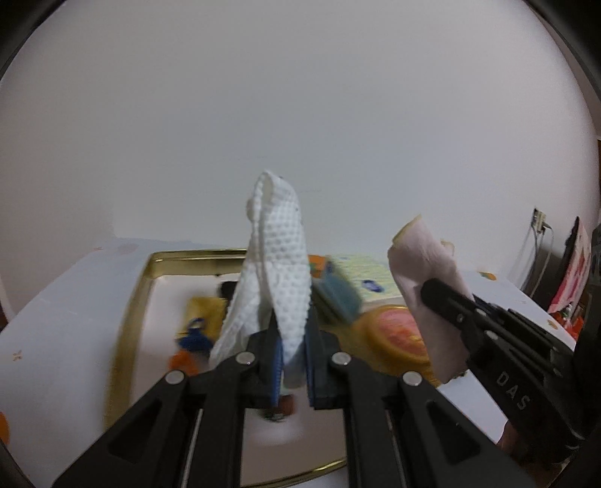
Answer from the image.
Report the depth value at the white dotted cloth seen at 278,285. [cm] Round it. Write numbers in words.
ten centimetres
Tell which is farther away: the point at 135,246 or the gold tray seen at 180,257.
the point at 135,246
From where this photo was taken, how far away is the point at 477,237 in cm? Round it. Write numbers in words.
fifty-one centimetres
